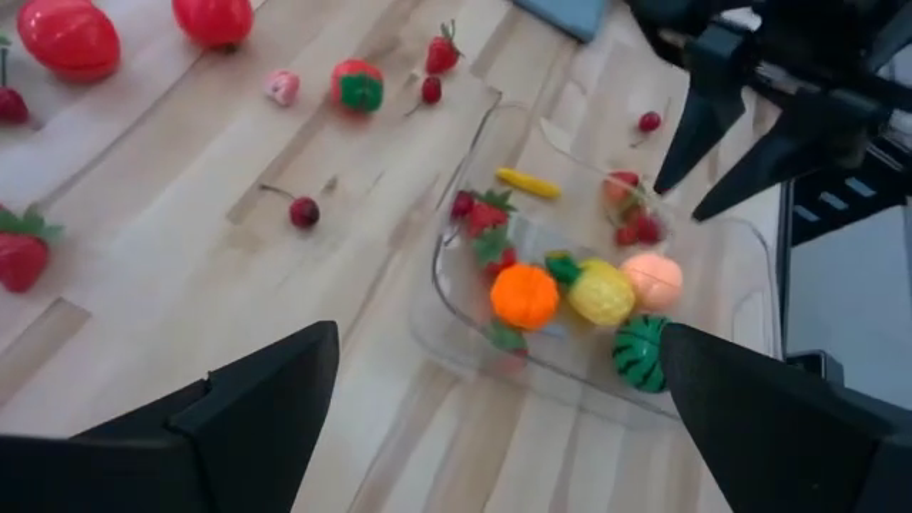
Is a finger opening of 30 millimetres wide enough for the orange pumpkin at [523, 291]?
1: Yes 2: No
2

To bring the small red strawberry at [26, 235] to the toy watermelon at [637, 335], is the motion to the right or to the left in the image?
1: right 2: left
1

in the frame, does the orange pumpkin at [523, 291] sit left or right of the small red strawberry at [26, 235]?
1: right 2: left
1

Okay, so there's the container at [717, 248]. Is the small red strawberry at [26, 235] farther from the camera than that, or closer?
1: closer 2: farther
1

In the image, should the small red strawberry at [26, 235] move up or down to reach the toy watermelon at [637, 335]?
1: up 2: down
2

Which direction, right or left, gets the container at [717, 248] over to the orange pumpkin at [523, 291]?
1: left 2: right
1

